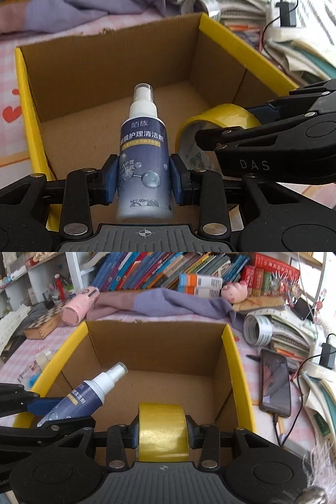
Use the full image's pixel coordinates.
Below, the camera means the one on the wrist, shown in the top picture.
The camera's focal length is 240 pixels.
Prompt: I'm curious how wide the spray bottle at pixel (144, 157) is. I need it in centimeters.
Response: 3 cm

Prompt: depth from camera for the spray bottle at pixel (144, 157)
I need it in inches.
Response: 5 in

